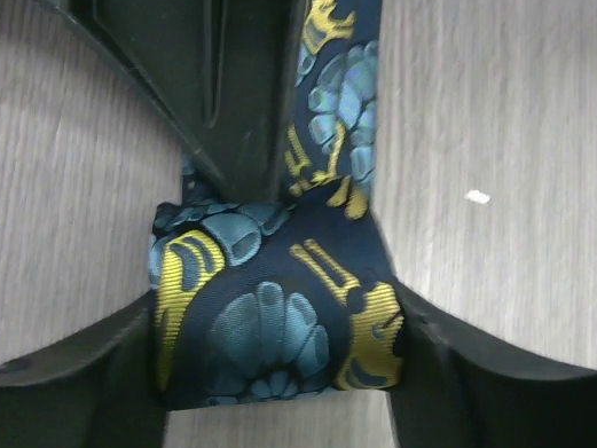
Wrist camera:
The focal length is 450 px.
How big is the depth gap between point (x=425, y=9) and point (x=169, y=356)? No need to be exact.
75 millimeters
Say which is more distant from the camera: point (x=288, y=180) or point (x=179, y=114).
point (x=288, y=180)
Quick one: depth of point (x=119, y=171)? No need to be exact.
155 millimeters
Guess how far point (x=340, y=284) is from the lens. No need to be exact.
109 millimeters
